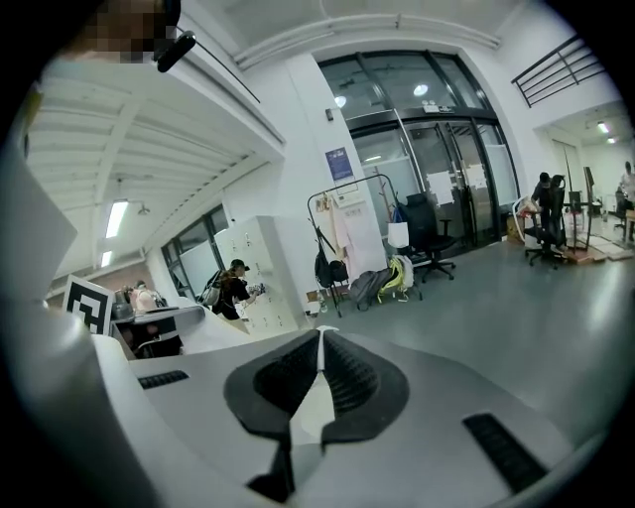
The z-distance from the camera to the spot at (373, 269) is 7.5 ft.
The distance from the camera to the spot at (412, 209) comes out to 6.8 ft.
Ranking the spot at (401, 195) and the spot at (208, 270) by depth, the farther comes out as the spot at (208, 270).
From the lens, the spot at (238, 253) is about 6.9 ft away.
